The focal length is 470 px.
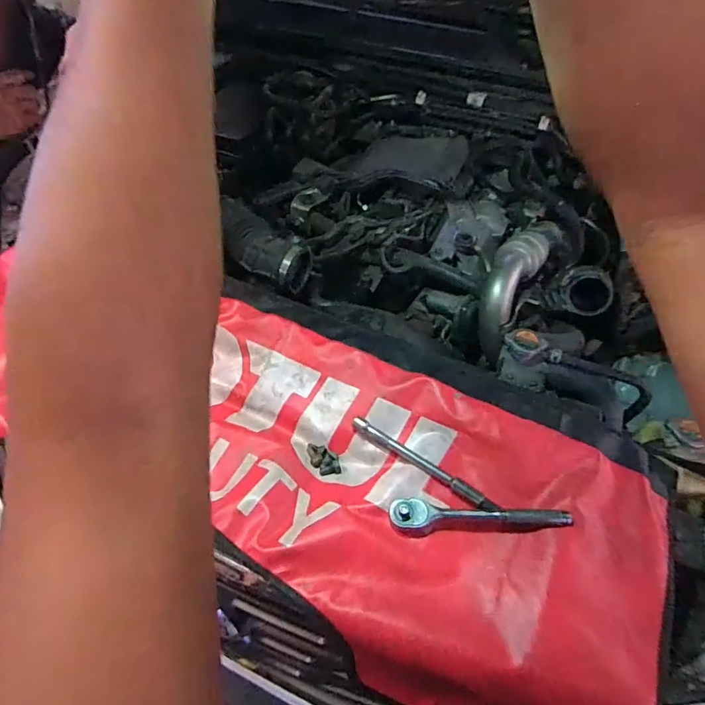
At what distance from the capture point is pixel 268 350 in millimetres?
657

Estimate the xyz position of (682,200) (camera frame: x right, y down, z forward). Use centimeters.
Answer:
(12.5, -5.8, 17.7)

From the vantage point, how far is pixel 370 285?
85.3 cm

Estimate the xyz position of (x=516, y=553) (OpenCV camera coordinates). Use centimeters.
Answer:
(17.9, 22.0, 51.2)

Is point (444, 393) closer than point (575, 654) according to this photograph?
No

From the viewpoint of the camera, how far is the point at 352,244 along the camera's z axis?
0.867m

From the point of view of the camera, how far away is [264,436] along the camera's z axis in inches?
24.12

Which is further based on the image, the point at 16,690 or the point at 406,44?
the point at 406,44

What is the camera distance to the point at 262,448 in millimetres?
599

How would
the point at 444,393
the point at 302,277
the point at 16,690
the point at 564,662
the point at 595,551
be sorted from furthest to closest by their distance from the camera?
the point at 302,277 > the point at 444,393 > the point at 595,551 > the point at 564,662 > the point at 16,690

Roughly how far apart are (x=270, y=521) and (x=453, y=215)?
2.076 ft

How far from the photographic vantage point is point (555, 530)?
1.712 feet

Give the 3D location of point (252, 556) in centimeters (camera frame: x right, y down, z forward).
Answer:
(-10.6, 21.7, 49.8)

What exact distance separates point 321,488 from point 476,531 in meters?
0.185

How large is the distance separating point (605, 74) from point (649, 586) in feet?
1.677

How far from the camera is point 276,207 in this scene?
3.158 ft

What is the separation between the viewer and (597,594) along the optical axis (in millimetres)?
491

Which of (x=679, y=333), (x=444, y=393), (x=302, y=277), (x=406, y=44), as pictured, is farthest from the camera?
(x=406, y=44)

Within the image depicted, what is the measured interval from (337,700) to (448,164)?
2.995 ft

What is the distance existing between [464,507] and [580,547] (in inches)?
5.02

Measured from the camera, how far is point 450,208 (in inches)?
34.69

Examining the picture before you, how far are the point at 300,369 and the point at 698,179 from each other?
51.9cm

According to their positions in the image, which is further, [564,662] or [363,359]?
[363,359]
